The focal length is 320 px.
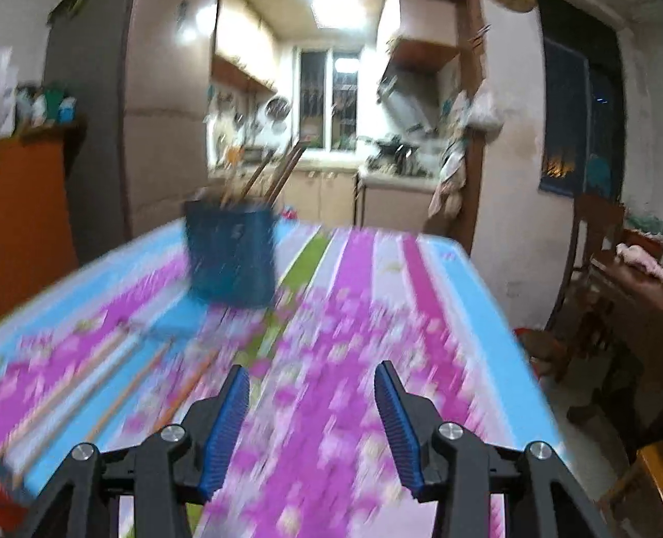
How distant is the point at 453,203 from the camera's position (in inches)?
59.89

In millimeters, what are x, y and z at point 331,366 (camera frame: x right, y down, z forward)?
(1, 98, 310)

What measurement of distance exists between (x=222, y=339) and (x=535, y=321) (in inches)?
75.64

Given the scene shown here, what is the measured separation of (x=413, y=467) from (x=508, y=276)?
5.835 feet

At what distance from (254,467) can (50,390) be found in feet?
0.80

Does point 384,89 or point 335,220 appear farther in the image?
point 335,220

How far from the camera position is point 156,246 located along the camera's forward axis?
64.9cm

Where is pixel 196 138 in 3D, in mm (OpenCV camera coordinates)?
(-585, -590, 1228)

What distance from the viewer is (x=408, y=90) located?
206.2 centimetres

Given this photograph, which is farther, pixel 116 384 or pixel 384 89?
pixel 384 89

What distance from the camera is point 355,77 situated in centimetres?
323.0

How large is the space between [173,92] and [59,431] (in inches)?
48.77

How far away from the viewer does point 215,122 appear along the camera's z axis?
2.61 meters

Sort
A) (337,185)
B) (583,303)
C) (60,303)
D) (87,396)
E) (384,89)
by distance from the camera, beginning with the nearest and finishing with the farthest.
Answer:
(87,396) → (60,303) → (583,303) → (384,89) → (337,185)

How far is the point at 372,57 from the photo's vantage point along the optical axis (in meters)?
3.07

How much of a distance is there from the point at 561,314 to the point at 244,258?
1904 millimetres

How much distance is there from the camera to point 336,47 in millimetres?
3056

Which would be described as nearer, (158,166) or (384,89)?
(158,166)

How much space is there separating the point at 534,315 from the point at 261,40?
128.11 inches

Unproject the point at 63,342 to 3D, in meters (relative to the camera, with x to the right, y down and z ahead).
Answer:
(-0.349, 0.088, 0.294)

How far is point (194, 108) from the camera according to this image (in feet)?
3.84

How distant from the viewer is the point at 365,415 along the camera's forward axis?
249mm

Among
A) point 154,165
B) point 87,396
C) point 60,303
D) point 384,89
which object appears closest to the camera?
point 87,396
